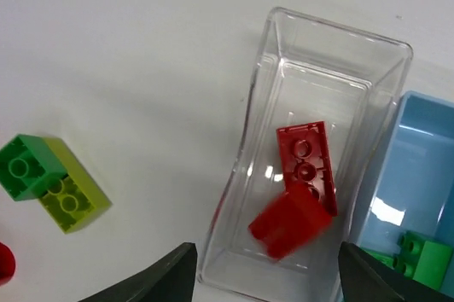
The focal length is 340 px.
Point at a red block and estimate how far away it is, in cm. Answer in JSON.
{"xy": [302, 142], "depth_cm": 22.4}
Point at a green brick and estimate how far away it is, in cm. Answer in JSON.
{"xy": [26, 167], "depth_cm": 22.4}
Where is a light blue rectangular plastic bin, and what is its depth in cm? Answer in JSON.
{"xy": [444, 177], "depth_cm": 24.2}
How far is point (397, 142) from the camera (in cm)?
24.1
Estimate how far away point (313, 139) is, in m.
0.22
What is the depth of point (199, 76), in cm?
24.6
